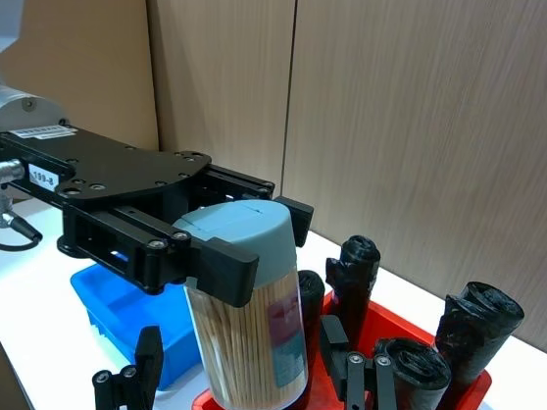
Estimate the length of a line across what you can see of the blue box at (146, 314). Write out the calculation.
Actual span ≈ 18.1 cm
Endpoints: (94, 264), (196, 362)
Span in the image = sqrt((196 - 94)^2 + (362 - 264)^2) = 141 px
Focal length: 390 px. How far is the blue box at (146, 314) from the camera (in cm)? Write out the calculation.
Distance from the camera = focal length * actual span / span in the image = 390 * 18.1 / 141 = 50.1 cm
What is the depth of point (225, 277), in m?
0.127
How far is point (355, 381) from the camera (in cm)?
12.9
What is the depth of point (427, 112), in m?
0.487
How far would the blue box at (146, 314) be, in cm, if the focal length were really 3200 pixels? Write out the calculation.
Distance from the camera = focal length * actual span / span in the image = 3200 * 18.1 / 141 = 410.8 cm
